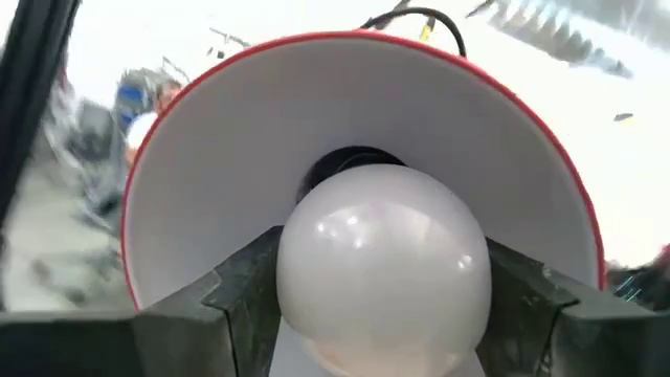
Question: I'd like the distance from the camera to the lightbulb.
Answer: That's 7.6 cm.

